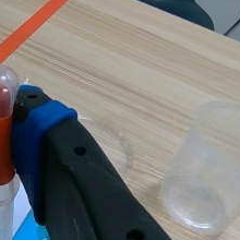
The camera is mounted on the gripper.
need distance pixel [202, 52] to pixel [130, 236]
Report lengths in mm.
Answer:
555 mm
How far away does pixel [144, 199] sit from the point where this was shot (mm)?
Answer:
402 mm
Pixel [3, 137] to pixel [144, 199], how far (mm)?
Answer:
308 mm
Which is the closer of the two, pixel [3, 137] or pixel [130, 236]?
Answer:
pixel [130, 236]
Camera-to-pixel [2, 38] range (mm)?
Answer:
497 mm
